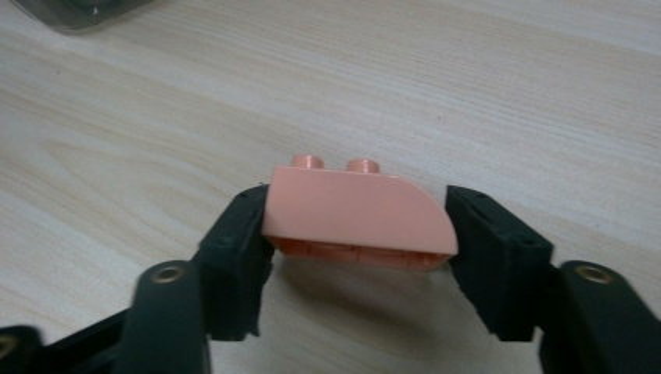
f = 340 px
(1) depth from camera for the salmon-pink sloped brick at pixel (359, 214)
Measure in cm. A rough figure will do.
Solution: 8
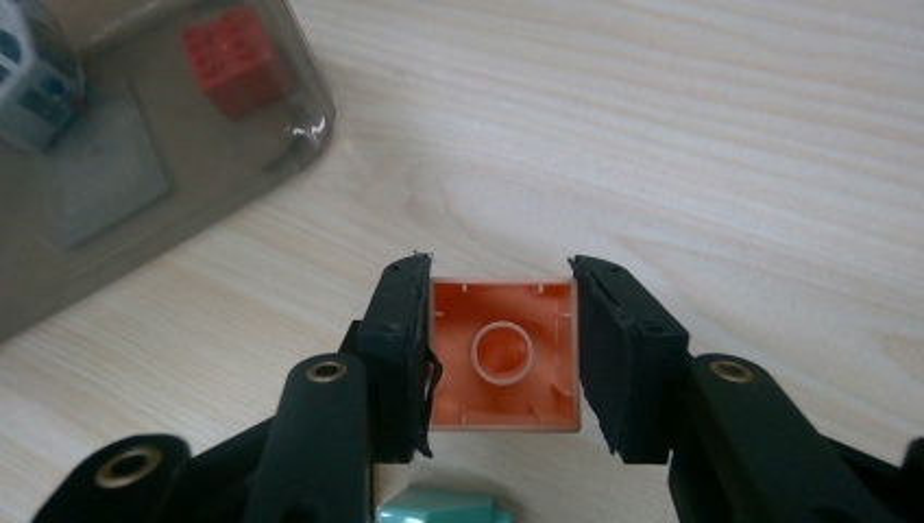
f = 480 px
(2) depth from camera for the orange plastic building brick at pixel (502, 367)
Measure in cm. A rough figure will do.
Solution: 9
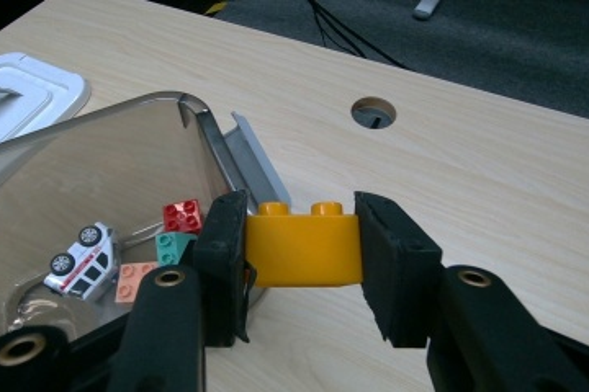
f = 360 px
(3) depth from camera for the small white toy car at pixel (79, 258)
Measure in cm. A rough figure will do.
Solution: 27
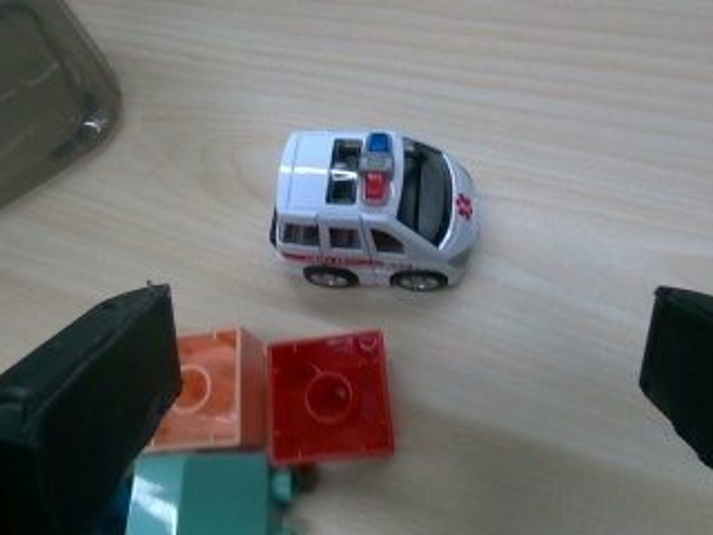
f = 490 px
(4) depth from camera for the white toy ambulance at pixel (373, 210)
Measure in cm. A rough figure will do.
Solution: 13
